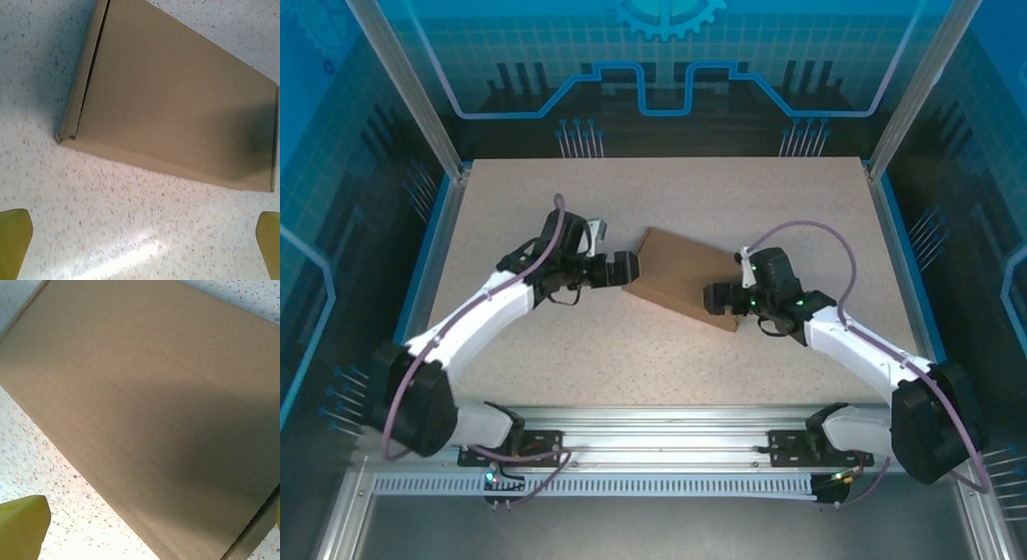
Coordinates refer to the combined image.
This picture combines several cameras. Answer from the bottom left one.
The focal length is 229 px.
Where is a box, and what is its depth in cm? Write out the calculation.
Position in the image: (164, 414)
Endpoints: (92, 486), (235, 306)
Size in the image = sqrt((235 - 92)^2 + (486 - 306)^2) = 230 px
True size ≈ 15.9 cm
Distance from the camera = focal length * true size / size in the image = 229 * 15.9 / 230 = 15.8 cm
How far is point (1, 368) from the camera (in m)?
0.214
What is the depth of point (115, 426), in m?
0.163
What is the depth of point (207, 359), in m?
0.155
